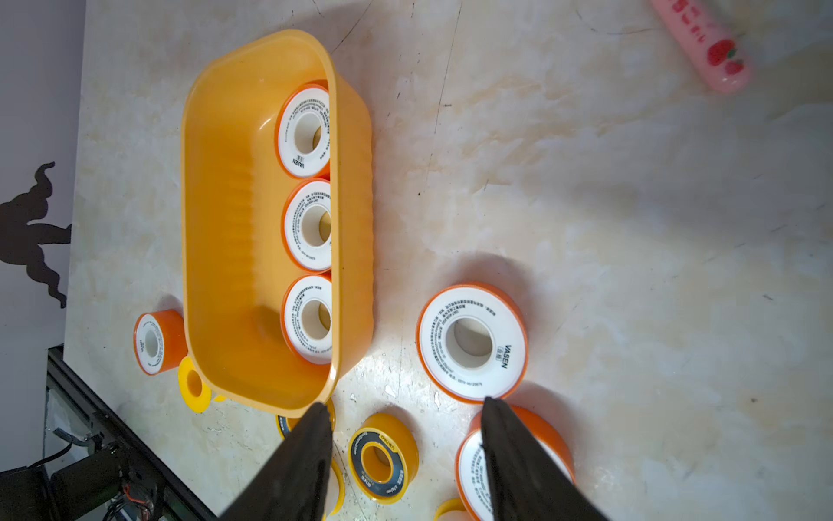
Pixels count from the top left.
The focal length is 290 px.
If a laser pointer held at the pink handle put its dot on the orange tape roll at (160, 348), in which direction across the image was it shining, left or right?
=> left
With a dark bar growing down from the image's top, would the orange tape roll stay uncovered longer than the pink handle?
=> yes
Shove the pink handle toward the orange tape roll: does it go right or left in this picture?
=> left
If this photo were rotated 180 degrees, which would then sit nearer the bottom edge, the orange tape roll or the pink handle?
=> the pink handle
